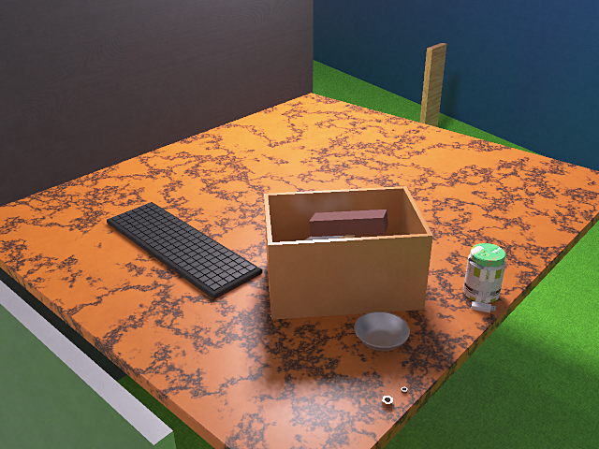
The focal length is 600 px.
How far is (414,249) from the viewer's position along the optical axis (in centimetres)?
109.4

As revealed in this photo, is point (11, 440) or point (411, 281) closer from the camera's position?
point (11, 440)

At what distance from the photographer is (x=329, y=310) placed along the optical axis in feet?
3.769

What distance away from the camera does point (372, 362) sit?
1.044 m

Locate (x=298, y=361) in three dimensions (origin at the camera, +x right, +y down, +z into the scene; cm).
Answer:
(-0.2, 24.1, 104.8)

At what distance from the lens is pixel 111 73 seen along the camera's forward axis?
1668mm

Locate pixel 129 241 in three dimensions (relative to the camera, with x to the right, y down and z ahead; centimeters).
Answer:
(-39.9, 4.1, 139.9)

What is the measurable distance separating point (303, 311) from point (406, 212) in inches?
11.80

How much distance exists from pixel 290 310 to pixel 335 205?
0.251 m

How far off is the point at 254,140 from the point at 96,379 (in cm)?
142.3

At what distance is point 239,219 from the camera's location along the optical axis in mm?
1484

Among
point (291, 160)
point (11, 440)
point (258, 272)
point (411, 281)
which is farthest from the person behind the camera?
point (291, 160)

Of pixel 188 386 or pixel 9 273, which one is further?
pixel 9 273

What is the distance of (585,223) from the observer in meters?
1.448

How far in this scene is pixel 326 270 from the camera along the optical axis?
1101mm

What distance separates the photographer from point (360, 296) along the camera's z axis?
3.738 feet

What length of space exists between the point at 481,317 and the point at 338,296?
0.279m
